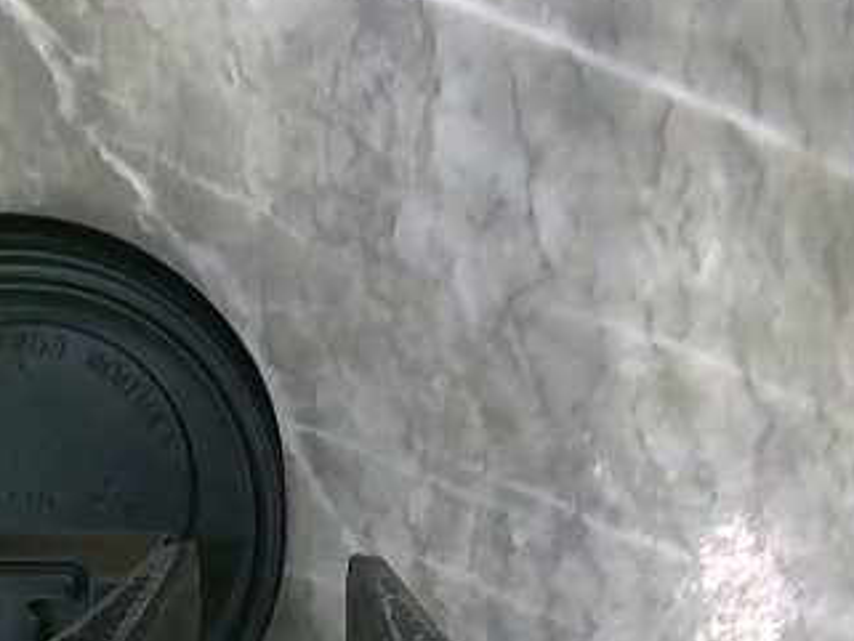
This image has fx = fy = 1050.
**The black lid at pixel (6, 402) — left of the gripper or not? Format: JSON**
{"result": true}

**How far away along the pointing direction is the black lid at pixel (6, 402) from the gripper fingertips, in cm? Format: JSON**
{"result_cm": 3.5}

